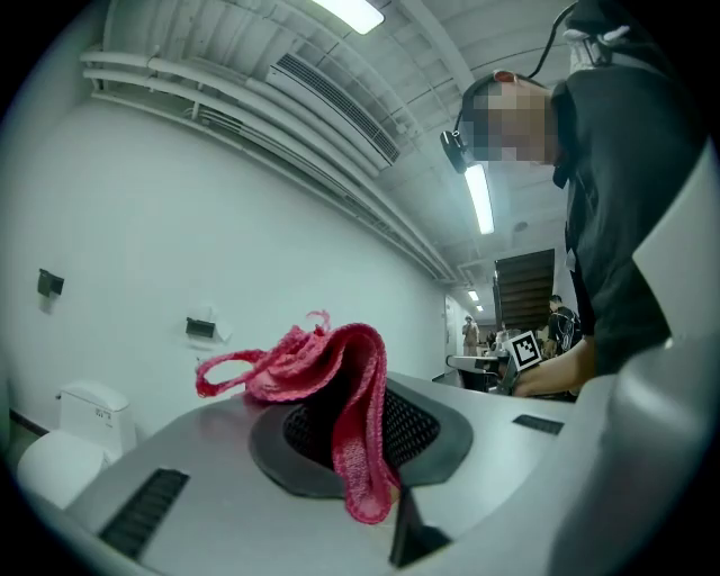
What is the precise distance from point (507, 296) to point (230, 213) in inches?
188.57

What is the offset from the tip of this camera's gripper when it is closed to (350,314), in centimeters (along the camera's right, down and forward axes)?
(-6.1, 21.4, 159.6)

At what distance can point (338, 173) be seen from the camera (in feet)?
4.479

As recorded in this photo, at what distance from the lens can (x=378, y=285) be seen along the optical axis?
2.093 m

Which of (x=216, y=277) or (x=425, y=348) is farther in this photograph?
(x=425, y=348)

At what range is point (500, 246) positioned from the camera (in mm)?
2408

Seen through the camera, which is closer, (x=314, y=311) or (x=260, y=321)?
(x=260, y=321)

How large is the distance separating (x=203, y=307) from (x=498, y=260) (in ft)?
14.123

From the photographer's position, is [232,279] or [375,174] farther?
[375,174]

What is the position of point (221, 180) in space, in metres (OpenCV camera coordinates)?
(-1.006, -0.807, 0.944)

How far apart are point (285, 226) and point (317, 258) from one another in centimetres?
39.6

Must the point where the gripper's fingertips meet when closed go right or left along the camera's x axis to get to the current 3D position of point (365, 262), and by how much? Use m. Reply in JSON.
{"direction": "right", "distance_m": 0.102}

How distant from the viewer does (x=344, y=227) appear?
1.812 meters

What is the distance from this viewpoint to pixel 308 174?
147.9 centimetres

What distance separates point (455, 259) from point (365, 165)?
2.595 m

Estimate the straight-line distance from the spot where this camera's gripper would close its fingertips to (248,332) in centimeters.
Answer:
120.3

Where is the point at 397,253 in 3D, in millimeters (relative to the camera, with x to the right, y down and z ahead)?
(646, -531, 2540)

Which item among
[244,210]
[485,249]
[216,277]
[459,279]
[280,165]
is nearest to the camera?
[216,277]

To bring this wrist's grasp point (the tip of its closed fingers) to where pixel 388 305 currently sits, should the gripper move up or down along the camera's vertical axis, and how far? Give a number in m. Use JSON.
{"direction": "down", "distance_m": 0.175}

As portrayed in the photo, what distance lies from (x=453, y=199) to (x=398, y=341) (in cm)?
201.2

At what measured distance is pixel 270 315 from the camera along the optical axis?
115.4 centimetres

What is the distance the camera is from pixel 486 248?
2553 millimetres

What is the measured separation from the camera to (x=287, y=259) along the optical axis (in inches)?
51.35

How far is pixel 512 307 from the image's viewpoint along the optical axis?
304.3 cm

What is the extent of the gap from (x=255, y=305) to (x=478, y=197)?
2.176 meters

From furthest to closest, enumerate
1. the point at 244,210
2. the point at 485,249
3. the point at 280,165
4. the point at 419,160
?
1. the point at 485,249
2. the point at 419,160
3. the point at 280,165
4. the point at 244,210

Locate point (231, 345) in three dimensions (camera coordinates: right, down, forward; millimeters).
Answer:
(-811, 378, 933)
